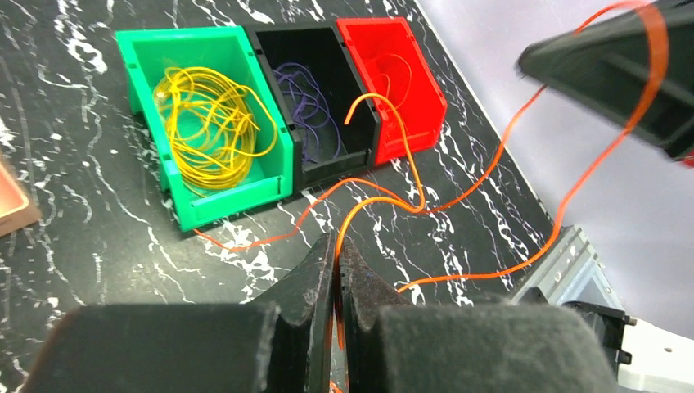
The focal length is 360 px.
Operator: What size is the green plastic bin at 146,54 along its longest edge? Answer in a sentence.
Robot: It's 182mm long.
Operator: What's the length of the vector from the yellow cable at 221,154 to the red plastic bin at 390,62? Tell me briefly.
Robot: approx 291mm
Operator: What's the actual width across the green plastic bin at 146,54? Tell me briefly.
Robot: About 122mm across.
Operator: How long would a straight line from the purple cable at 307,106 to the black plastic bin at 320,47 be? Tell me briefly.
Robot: About 75mm apart.
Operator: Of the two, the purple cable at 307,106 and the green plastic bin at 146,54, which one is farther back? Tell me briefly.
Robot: The purple cable, I'd say.
